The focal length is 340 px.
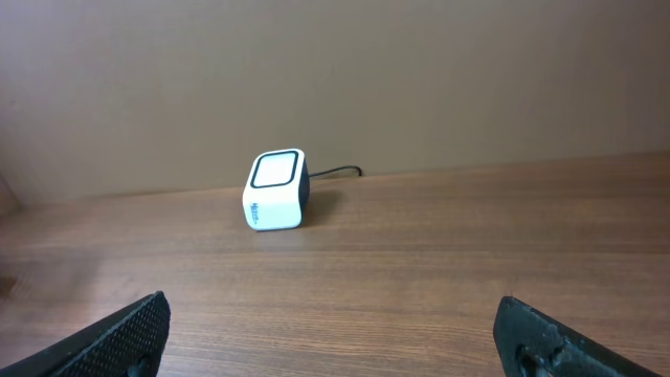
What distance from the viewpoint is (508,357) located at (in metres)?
0.087

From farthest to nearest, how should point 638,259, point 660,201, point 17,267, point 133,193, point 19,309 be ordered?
point 133,193
point 17,267
point 19,309
point 660,201
point 638,259

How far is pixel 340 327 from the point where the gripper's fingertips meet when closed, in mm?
254

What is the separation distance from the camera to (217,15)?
56.2 centimetres

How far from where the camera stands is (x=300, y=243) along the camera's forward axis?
473 mm

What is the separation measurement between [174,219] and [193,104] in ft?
0.727

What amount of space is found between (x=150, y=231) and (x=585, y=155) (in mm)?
741

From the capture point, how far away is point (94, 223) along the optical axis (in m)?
0.680

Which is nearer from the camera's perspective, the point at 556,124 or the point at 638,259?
the point at 638,259

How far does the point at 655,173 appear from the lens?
1.511ft

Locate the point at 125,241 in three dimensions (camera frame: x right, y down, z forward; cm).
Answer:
(-36.0, 9.4, 58.6)

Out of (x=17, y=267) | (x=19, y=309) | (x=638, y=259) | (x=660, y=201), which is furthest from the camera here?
(x=17, y=267)

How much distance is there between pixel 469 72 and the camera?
521mm

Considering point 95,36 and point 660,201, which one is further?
point 95,36

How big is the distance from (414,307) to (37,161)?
3.083 ft

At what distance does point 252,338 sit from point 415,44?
46.1 centimetres

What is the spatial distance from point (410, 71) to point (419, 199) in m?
0.203

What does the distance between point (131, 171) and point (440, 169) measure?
66.4cm

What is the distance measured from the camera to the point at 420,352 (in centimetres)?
28.7

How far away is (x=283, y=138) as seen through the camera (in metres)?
0.645

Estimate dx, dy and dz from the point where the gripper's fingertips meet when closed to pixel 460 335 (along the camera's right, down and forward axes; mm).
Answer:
(112, 95, 200)

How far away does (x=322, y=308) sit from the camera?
355mm

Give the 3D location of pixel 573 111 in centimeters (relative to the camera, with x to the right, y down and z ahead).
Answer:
(36.9, -11.6, 51.4)

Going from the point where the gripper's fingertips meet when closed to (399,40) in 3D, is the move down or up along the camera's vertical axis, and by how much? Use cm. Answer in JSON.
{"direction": "up", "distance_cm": 26.1}

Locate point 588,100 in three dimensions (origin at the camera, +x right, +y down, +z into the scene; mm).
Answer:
(384, -130, 502)

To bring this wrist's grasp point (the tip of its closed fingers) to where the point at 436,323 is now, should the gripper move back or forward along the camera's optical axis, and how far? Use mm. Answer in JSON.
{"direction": "forward", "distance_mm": 216}

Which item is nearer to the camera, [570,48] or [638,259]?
[638,259]
